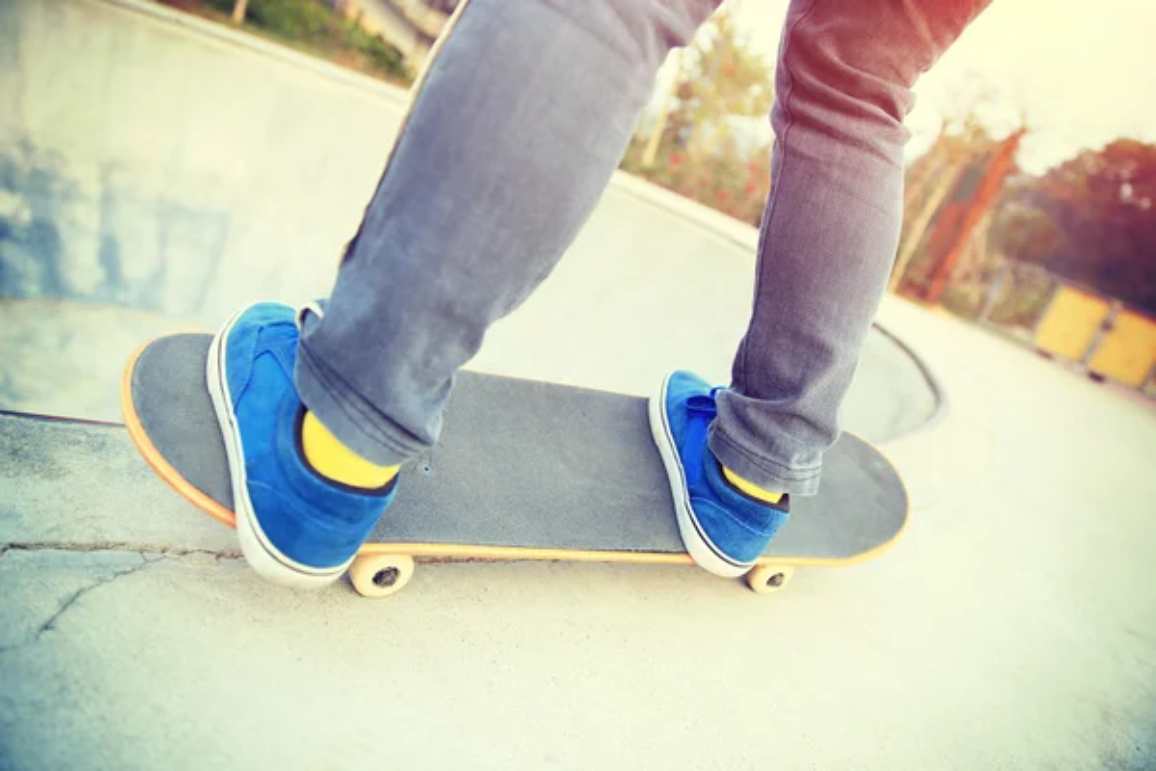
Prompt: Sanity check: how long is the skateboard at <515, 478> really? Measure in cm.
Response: 86.7 cm

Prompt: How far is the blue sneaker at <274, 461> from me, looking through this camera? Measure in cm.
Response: 63.3 cm

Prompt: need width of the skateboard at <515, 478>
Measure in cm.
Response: 20.1 cm

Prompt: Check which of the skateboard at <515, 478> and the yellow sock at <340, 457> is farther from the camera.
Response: The skateboard

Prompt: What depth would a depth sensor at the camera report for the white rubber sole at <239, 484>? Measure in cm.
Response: 64.2 cm

